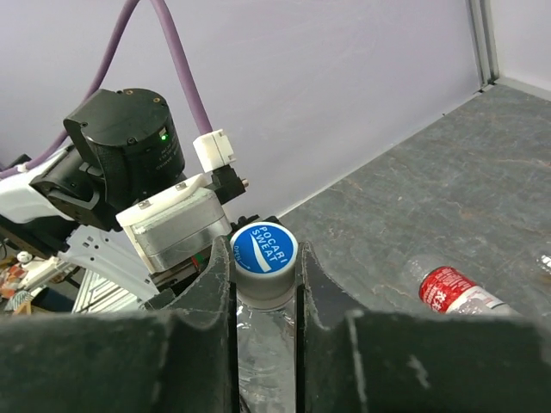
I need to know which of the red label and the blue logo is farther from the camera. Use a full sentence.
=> Of the red label and the blue logo, the more distant from the viewpoint is the red label.
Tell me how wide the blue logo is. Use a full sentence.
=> Side to side, the width of the blue logo is about 1.0 inches.
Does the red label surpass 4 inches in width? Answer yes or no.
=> No.
